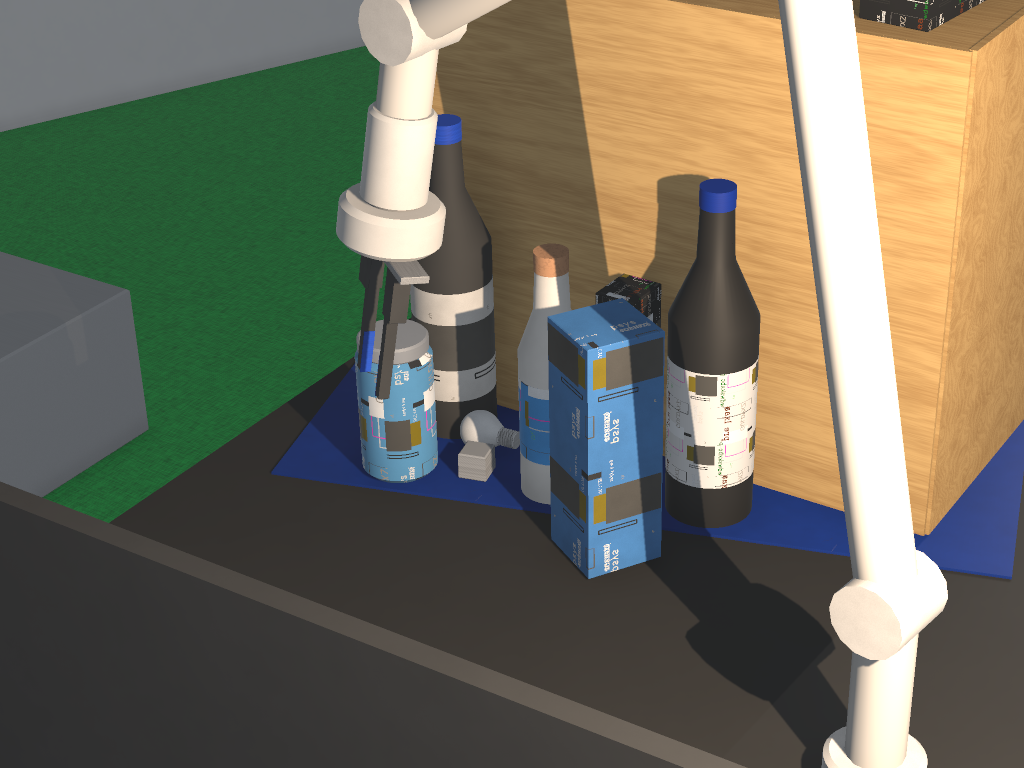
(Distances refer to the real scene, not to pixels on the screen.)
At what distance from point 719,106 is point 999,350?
33.9 cm

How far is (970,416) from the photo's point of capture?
1.598 metres

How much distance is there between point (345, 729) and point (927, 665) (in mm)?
453

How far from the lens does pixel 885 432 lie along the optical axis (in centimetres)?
116.8

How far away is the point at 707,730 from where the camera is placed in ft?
4.502

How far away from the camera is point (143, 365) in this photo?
359.9 centimetres

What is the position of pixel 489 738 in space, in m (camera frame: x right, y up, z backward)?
(-0.015, -0.234, -1.233)

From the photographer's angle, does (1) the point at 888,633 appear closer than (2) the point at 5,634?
Yes

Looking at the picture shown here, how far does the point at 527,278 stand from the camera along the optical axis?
5.603 feet

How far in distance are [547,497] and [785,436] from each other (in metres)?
0.214

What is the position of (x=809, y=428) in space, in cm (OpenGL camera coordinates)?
(25.5, -3.8, -160.1)

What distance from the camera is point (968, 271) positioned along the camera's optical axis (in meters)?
1.491

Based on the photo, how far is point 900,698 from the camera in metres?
1.248

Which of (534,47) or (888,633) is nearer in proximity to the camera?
(888,633)

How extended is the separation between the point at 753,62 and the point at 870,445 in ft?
1.406

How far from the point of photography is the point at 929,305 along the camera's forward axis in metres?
1.485

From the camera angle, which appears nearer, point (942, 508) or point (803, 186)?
point (803, 186)
